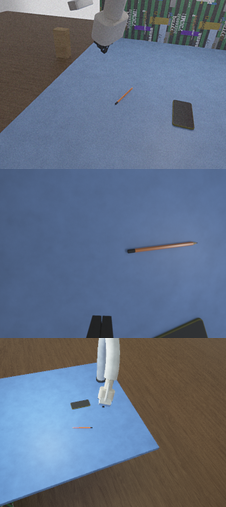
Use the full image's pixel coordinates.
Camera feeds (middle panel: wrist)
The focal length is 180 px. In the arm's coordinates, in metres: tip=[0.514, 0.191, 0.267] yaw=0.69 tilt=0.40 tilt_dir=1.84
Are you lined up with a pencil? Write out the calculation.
Pencil: pixel (160, 247)
Spot straight below the gripper: (90, 250)
Error right in the image: about 0.135 m
Error up in the image: about 0.008 m
Image right, in the arm's axes = (cos(yaw), sin(yaw)) = (cos(0.69), sin(0.69)) = (0.771, 0.637)
Image up, in the arm's axes = (-sin(yaw), cos(yaw)) = (-0.637, 0.771)
Move = error right * image right + error up * image up = 0.135 * (0.771, 0.637) + 0.008 * (-0.637, 0.771) = (0.099, 0.092) m
Target = tip + move = (0.514, 0.191) + (0.099, 0.092) = (0.613, 0.283) m
Distance to move = sqrt(0.099^2 + 0.092^2) = 0.135 m
Lined up (within 0.02 m)? 0.135 >= 0.02, so no
